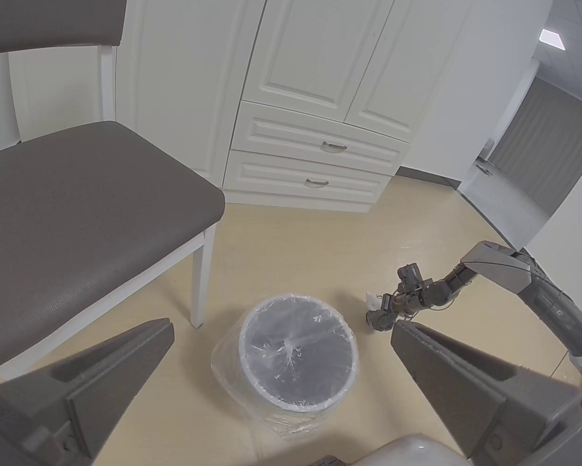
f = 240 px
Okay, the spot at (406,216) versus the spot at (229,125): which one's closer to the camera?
spot at (229,125)
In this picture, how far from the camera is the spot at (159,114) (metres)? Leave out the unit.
0.650
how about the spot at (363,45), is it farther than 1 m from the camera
no
